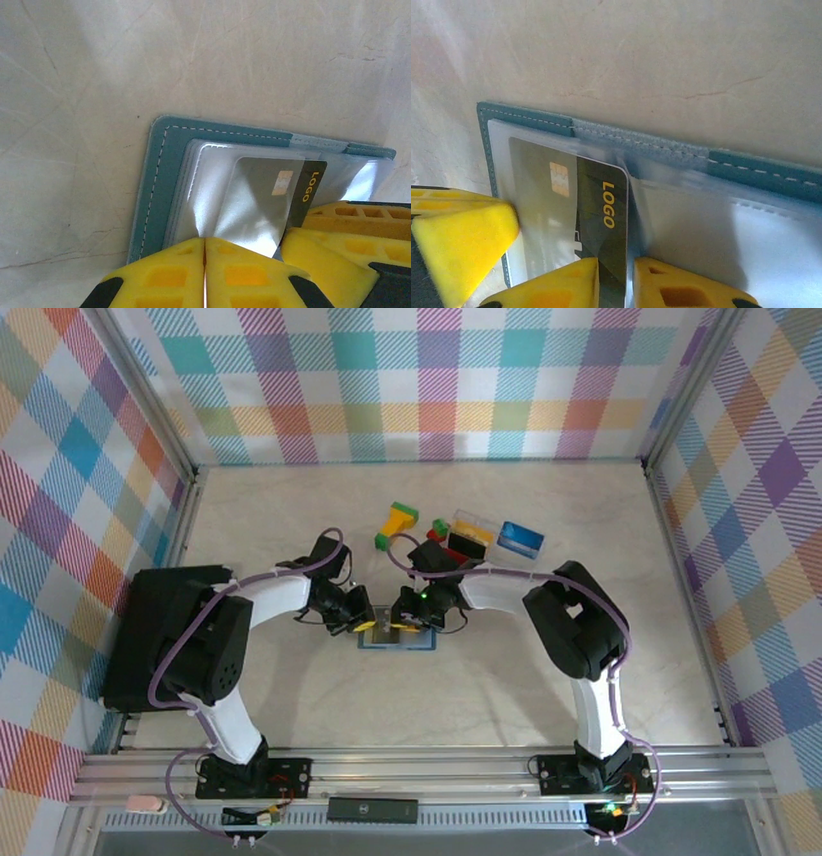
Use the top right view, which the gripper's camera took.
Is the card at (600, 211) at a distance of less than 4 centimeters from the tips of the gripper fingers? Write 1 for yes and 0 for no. 1
